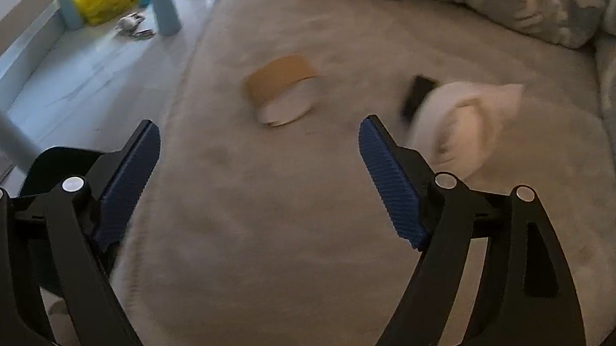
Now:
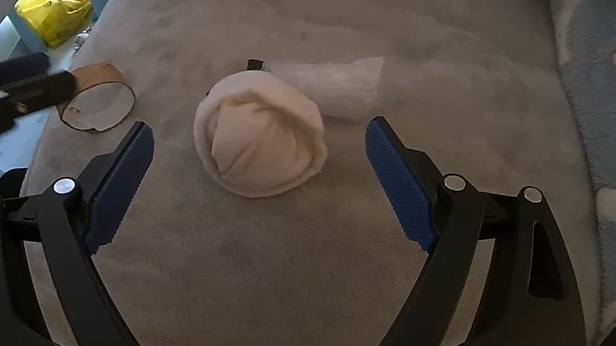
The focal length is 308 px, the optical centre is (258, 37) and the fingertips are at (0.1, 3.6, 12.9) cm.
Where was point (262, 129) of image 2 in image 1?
[476, 129]
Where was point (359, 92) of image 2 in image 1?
[507, 109]
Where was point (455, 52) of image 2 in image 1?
[539, 91]
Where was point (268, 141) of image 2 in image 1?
[474, 139]
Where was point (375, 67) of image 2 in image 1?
[517, 92]
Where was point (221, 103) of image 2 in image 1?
[457, 105]
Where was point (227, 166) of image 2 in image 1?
[452, 156]
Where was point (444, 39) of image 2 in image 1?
[530, 80]
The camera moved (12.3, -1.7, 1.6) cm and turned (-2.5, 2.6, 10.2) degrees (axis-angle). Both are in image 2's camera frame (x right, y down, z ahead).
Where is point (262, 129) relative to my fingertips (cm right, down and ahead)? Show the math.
In image 1: (476, 129)
Lens distortion: too large to triangulate
Depth ~ 12.5 cm
Right of the camera = (x - centre x) * depth / focal length = (262 - 258) * 12.5 / 308 = 0.2 cm
Down from the camera = (y - centre y) * depth / focal length = (129 - 37) * 12.5 / 308 = 3.7 cm
From the fingertips = (right, down, depth) - fingertips = (0.2, 3.7, 12.5) - (0.1, 3.6, 12.9) = (0.1, 0.1, -0.4) cm
Is that point where the fingertips would close? yes
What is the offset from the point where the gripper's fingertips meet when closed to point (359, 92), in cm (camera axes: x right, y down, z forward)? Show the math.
In image 1: (507, 109)
Lens distortion: too large to triangulate
Depth ~ 14.6 cm
Right of the camera ~ 5.0 cm
Down from the camera ~ 2.8 cm
From the fingertips = (right, down, depth) - fingertips = (5.0, 2.8, 14.6) - (0.1, 3.6, 12.9) = (4.9, -0.8, 1.7) cm
Is that point where the fingertips would close? no
